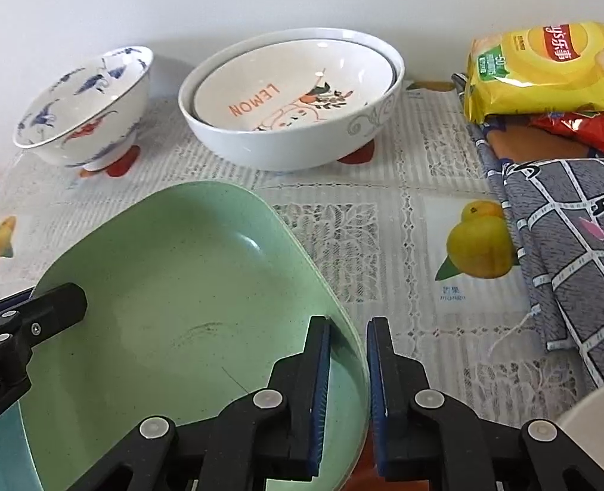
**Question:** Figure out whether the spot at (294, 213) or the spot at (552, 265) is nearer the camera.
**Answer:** The spot at (552, 265).

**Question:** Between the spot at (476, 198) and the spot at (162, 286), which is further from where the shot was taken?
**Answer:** The spot at (476, 198).

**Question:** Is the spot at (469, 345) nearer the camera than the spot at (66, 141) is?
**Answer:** Yes.

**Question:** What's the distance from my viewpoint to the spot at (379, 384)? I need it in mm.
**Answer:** ~83 mm.

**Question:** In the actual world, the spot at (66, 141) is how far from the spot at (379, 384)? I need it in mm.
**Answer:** ~331 mm.

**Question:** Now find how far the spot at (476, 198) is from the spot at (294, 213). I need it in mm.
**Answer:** ~141 mm.

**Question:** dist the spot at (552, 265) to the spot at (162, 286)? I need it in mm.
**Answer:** ~211 mm.

